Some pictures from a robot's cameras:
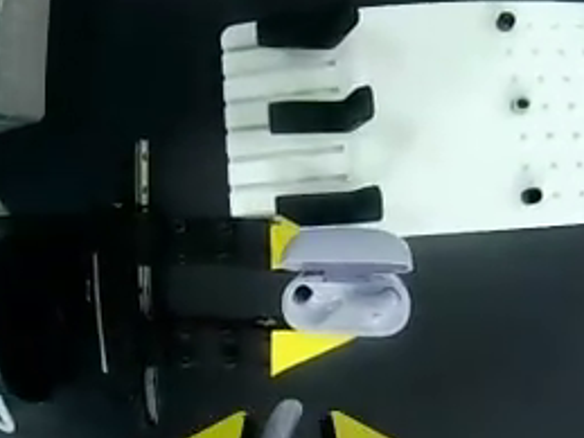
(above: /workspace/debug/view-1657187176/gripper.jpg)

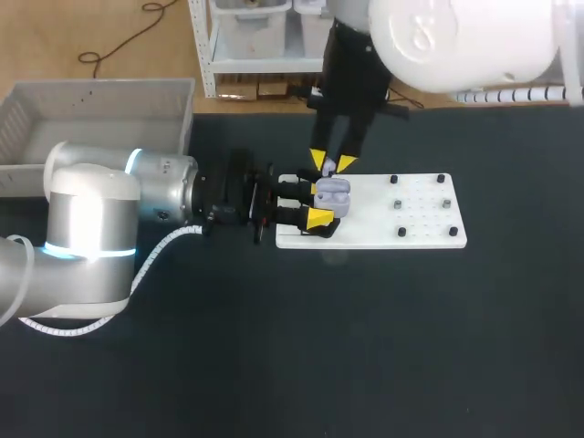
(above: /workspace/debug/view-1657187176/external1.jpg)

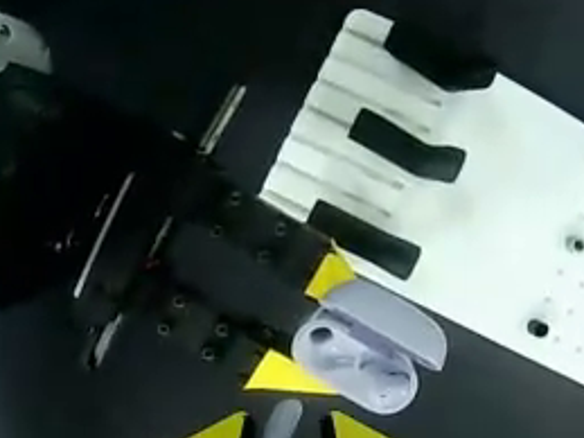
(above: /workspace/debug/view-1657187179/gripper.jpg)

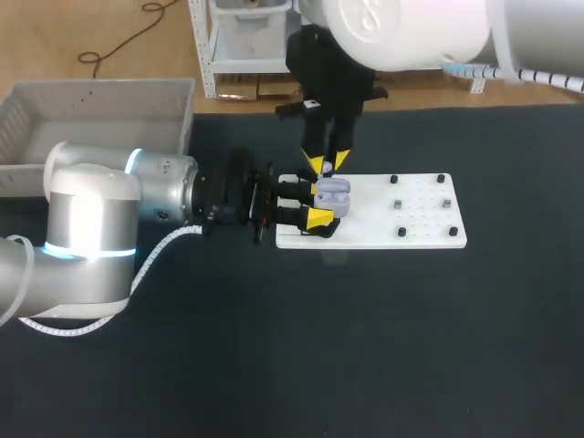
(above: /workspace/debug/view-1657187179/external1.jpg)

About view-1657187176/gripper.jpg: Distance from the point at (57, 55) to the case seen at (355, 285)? It's about 336 mm.
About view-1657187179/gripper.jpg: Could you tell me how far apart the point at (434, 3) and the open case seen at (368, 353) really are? Just about 246 mm.
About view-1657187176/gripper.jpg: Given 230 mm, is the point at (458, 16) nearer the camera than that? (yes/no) no
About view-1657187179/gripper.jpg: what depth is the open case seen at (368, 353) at The open case seen at (368, 353) sits about 165 mm away.
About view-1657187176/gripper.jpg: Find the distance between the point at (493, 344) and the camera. 289 mm or so.
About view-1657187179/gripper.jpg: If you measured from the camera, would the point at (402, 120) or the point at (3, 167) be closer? The point at (3, 167) is the nearer one.
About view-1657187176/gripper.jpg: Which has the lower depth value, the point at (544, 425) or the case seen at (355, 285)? The case seen at (355, 285).
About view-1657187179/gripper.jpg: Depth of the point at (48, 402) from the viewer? The camera is 318 mm from the point at (48, 402).
